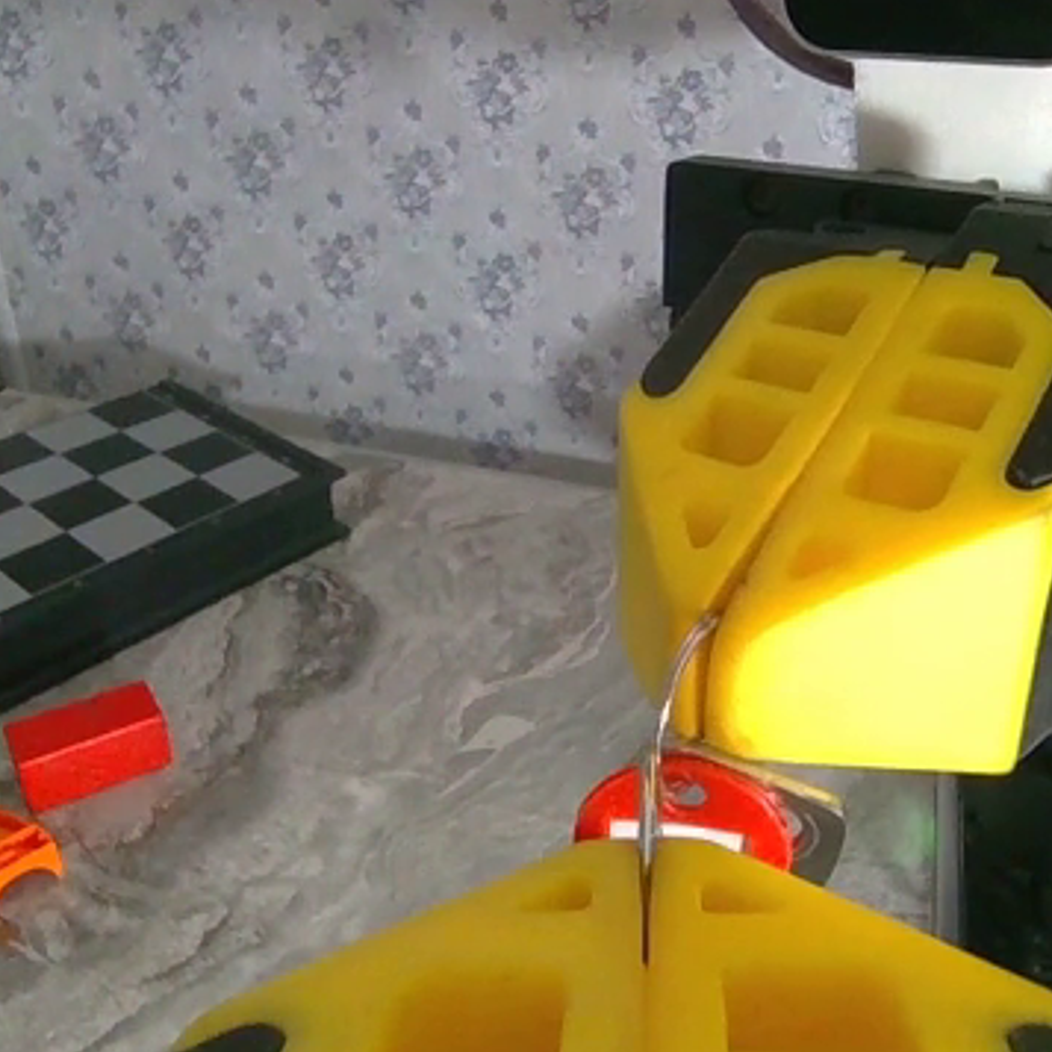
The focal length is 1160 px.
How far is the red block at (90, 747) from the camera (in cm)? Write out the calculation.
Actual size ≈ 3.9 cm
Edge pixels: (75, 701), (104, 788)
Size in pixels = √((104 − 75)² + (788 − 701)²) = 92 px
Distance = focal length × actual size / size in pixels = 1160 × 3.9 / 92 = 49.2 cm
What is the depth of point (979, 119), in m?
0.164
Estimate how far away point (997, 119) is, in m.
0.163
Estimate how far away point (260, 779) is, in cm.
51.0
